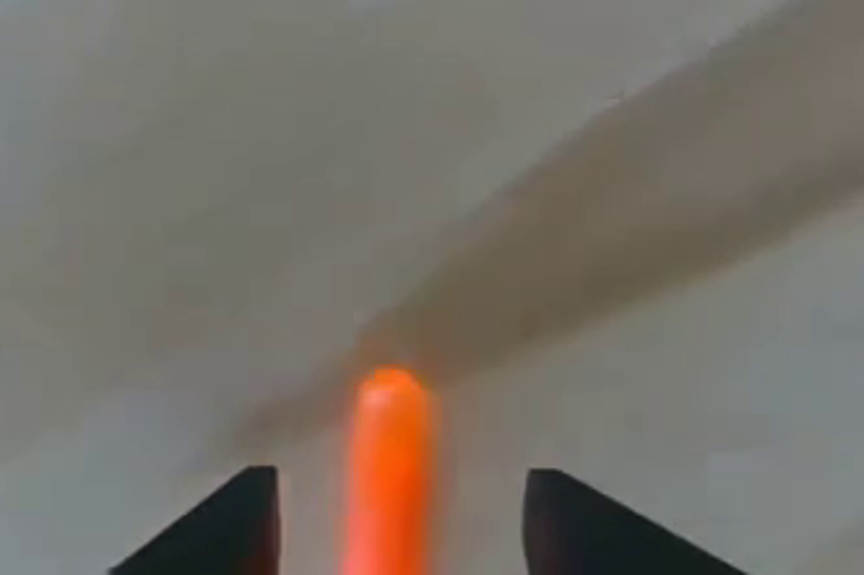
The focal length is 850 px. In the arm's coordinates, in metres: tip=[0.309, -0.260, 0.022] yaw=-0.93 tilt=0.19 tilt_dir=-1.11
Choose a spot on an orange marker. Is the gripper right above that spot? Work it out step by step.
Orange marker: at (386, 571)
Going straight down, the gripper lands at: (392, 466)
Offset right in the picture: about -0.002 m
Offset up in the picture: about -0.019 m
Picture right, in the arm's axes = (cos(yaw), sin(yaw)) = (cos(-0.93), sin(-0.93)) = (0.598, -0.802)
Picture up, in the arm's axes = (-sin(yaw), cos(yaw)) = (0.802, 0.598)
Move = offset right * picture right + offset up * picture up = -0.002 * (0.598, -0.802) + (-0.019) * (0.802, 0.598) = (-0.016, -0.010) m
Target = tip + move = (0.309, -0.260) + (-0.016, -0.010) = (0.293, -0.270) m
Length of the move = sqrt((-0.016)^2 + (-0.010)^2) = 0.019 m
Lined up (within 0.02 m)? 0.019 < 0.02, so yes
